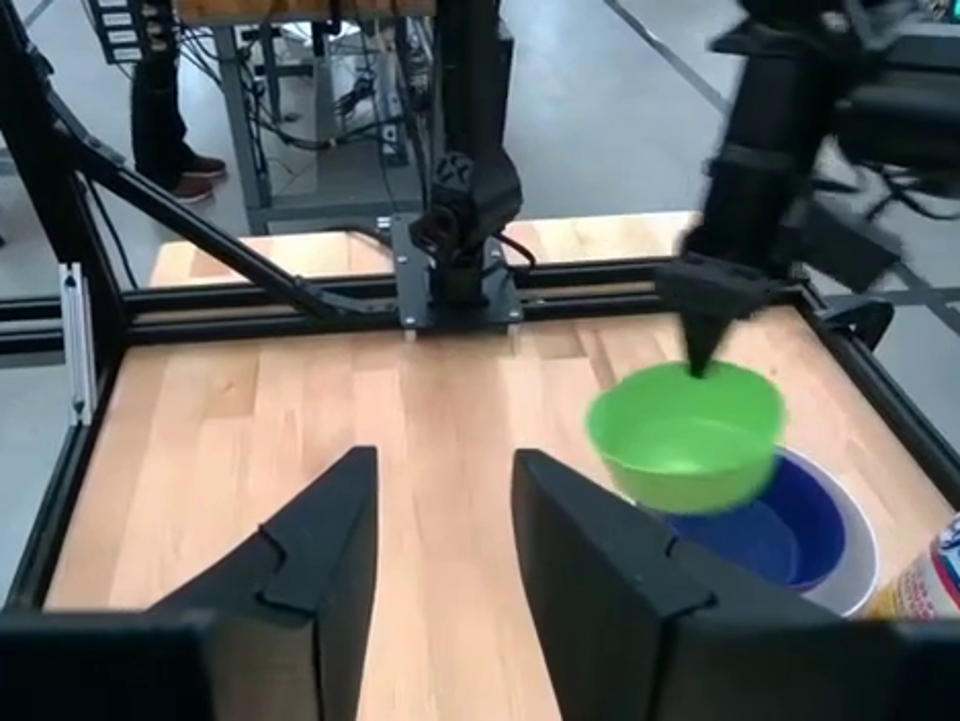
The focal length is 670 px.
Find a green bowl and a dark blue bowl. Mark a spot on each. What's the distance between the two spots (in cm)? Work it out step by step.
Green bowl: pixel (686, 429), depth ~ 46.6 cm
Dark blue bowl: pixel (776, 535), depth ~ 50.0 cm
Gap across the image ~ 11.9 cm
Depth gap = 50.0 - 46.6 = 3.4 cm
Straight-line distance = sqrt(gap across the image**2 + depth gap**2) = sqrt(11.9**2 + 3.4**2) = 12.4 cm
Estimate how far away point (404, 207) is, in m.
2.173
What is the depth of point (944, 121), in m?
0.321
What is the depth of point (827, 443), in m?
0.581
